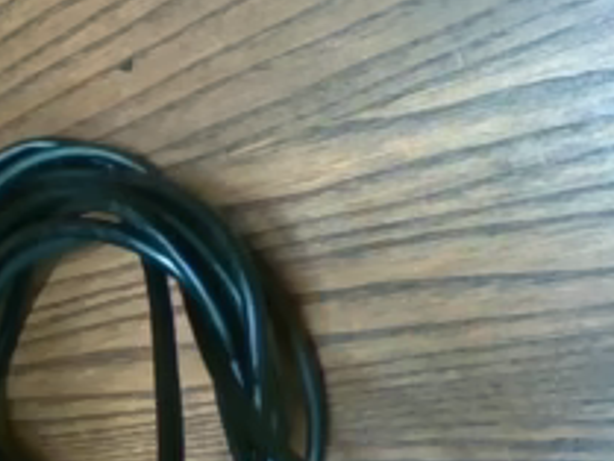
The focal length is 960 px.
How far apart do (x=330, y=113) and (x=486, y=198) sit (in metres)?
0.04

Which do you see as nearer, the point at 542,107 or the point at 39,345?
the point at 542,107

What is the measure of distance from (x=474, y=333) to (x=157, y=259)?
2.79 inches

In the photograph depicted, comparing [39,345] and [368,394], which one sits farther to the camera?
[39,345]

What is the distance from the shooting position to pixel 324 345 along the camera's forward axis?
217 millimetres

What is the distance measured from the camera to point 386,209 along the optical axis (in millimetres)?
208

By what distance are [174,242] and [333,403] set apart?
5.0 centimetres

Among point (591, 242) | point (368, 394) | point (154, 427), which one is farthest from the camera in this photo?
point (154, 427)

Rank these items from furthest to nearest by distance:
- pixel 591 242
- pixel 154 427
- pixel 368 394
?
pixel 154 427 → pixel 368 394 → pixel 591 242

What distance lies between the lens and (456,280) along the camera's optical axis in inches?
8.02

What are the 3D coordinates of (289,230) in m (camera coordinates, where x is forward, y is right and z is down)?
(0.218, -0.005, 0.000)

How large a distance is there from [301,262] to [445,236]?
0.03 meters

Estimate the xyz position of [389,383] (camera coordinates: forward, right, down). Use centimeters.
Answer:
(21.2, 1.6, 3.3)

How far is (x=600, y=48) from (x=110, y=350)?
0.13 metres

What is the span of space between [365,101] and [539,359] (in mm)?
63

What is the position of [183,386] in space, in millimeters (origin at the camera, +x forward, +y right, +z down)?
(233, -31, 38)

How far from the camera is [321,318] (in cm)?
21.7

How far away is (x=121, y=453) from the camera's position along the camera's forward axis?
24.4 cm

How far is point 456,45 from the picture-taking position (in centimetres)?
19.9

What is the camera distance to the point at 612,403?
7.62 inches

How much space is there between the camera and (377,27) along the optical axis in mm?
205

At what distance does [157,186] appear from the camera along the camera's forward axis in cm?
22.3

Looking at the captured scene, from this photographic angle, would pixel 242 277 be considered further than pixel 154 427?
No
